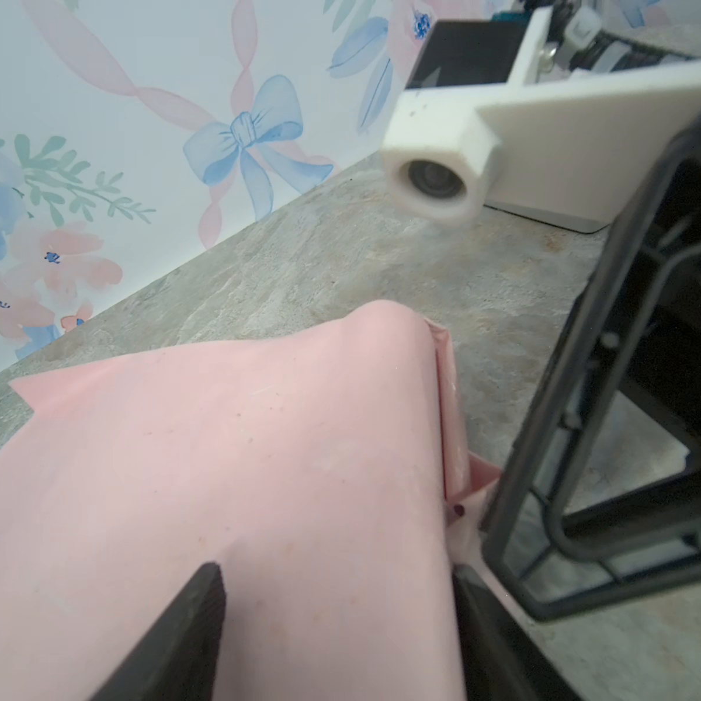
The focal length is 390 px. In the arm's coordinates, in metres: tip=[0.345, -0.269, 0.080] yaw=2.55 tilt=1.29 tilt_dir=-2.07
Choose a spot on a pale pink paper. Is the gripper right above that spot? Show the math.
Pale pink paper: at (261, 456)
Going straight down, the gripper lands at: (336, 586)
Gap right in the image ≈ -0.023 m
Gap up in the image ≈ 0.036 m
Image right, in the arm's axes = (cos(yaw), sin(yaw)) = (cos(2.55), sin(2.55)) = (-0.830, 0.558)
Image up, in the arm's axes = (-sin(yaw), cos(yaw)) = (-0.558, -0.830)
Move = gap right * image right + gap up * image up = -0.023 * (-0.830, 0.558) + 0.036 * (-0.558, -0.830) = (-0.001, -0.043) m
Target = tip + move = (0.345, -0.269) + (-0.001, -0.043) = (0.344, -0.312) m
Distance to move = sqrt((-0.001)^2 + (-0.043)^2) = 0.043 m
Lined up (within 0.02 m)? 0.043 >= 0.02, so no
